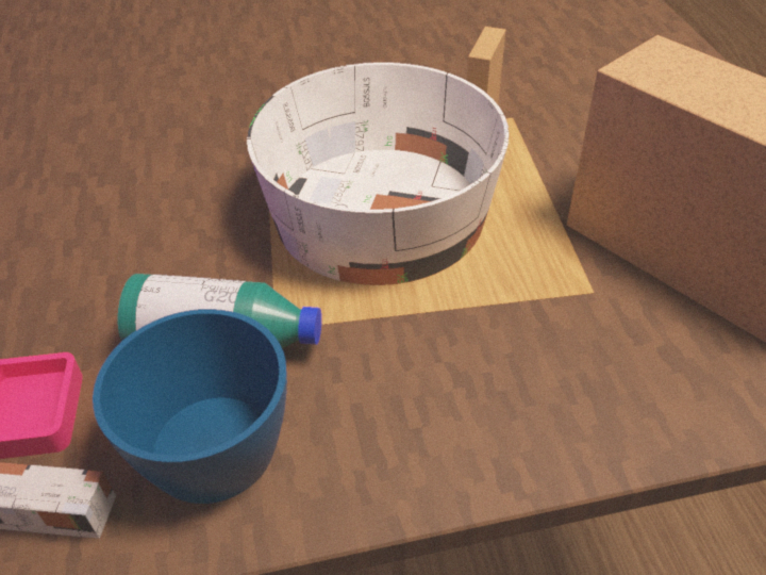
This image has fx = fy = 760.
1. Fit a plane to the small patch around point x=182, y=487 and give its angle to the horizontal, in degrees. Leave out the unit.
77
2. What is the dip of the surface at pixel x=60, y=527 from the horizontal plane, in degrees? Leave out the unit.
90
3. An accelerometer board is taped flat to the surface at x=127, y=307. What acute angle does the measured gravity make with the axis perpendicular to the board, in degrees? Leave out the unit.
35
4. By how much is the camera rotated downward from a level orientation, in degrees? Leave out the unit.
45
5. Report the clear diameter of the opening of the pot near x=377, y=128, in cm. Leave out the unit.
23.0
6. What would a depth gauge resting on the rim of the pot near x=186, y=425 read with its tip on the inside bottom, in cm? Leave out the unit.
8.0
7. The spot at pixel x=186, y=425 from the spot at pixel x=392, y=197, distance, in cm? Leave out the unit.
31.7
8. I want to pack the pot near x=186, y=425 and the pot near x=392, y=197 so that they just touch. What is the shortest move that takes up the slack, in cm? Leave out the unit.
11.8
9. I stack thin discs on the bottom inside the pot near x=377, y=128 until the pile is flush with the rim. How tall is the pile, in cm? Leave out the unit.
9.5
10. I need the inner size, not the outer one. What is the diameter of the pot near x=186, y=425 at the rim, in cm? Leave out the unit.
11.9
